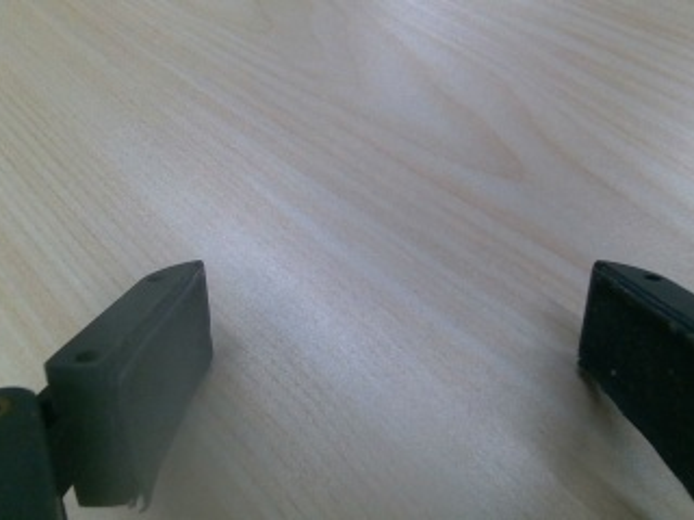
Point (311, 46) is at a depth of 20 centimetres.
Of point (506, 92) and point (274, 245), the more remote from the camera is point (506, 92).
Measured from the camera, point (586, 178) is 16 centimetres away.
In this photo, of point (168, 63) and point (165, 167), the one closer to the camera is point (165, 167).
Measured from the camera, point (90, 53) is 21 centimetres away.
